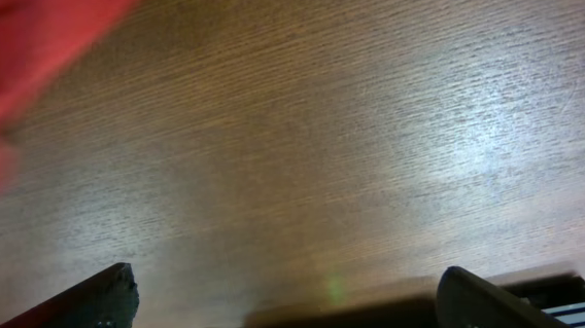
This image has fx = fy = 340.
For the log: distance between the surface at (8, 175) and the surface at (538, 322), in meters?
0.27 meters.
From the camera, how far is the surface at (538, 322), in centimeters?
6 centimeters.
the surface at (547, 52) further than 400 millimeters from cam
No.
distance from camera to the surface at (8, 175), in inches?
8 inches.
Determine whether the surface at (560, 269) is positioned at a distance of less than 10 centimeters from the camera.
No.
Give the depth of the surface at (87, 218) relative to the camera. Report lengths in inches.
9 inches.
